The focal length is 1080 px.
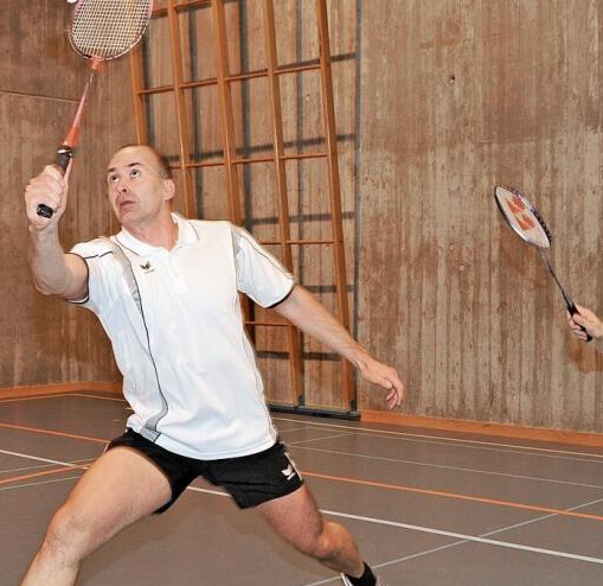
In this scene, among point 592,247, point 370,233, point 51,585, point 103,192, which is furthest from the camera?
point 103,192

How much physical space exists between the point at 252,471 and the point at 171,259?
0.66 m

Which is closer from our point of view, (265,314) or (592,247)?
(592,247)

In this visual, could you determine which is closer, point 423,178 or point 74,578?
point 74,578

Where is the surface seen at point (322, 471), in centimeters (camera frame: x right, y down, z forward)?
(14, 113, 681)

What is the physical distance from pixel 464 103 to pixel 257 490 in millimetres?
5958

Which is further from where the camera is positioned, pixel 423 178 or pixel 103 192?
pixel 103 192

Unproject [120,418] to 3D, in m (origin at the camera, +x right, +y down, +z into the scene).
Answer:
(-1.58, 1.09, 9.50)

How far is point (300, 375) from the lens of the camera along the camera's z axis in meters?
9.79

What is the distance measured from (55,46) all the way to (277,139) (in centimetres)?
341

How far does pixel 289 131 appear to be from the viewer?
32.2ft

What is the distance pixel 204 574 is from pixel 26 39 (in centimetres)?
821

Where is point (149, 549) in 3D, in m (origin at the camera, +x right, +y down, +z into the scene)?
(-0.68, 1.15, 4.86)

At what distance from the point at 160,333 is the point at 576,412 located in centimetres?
551

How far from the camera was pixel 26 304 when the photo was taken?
1142 cm

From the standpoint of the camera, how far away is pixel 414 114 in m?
8.90

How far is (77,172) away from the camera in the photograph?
468 inches

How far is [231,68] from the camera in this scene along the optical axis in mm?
10237

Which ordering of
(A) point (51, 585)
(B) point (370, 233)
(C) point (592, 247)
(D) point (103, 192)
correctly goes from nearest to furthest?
(A) point (51, 585)
(C) point (592, 247)
(B) point (370, 233)
(D) point (103, 192)

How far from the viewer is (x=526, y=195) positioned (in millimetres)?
8203

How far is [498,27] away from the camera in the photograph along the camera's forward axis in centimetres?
835

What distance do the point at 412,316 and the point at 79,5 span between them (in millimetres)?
5173

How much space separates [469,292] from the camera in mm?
8563
